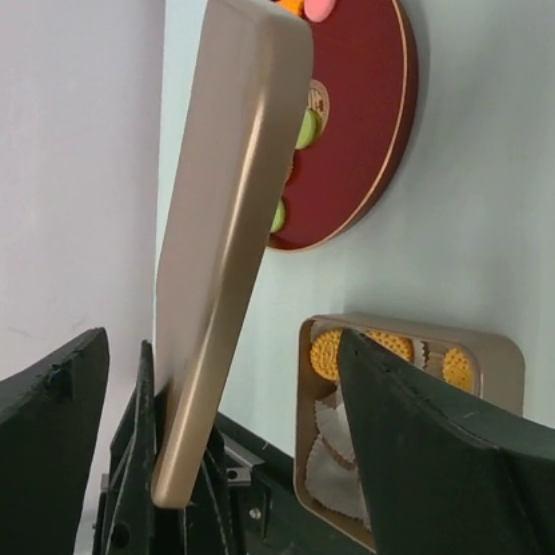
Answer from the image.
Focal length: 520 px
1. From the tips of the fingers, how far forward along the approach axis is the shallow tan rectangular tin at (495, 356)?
Approx. 10.0cm
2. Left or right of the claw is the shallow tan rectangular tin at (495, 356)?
Right
